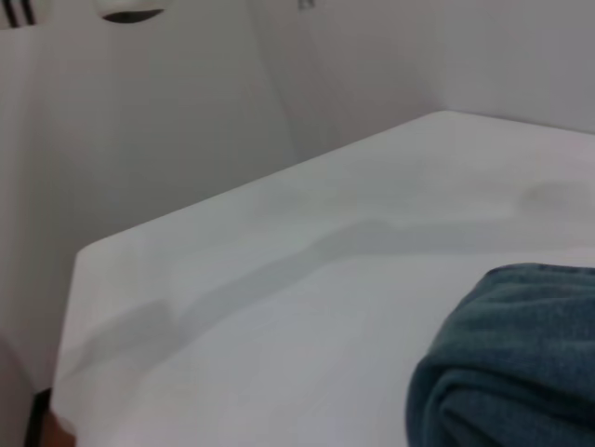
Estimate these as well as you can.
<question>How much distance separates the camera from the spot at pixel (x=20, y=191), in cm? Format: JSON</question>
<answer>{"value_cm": 113.6}</answer>
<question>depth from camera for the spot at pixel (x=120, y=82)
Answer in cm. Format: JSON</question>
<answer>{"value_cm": 110.8}</answer>
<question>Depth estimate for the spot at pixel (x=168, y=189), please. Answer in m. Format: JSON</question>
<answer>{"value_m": 1.188}</answer>
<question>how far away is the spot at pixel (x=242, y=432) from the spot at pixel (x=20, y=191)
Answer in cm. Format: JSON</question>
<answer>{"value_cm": 96.7}</answer>
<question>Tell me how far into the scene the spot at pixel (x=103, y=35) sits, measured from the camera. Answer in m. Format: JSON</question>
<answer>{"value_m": 1.085}</answer>
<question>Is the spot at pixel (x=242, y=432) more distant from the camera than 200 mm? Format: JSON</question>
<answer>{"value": true}</answer>
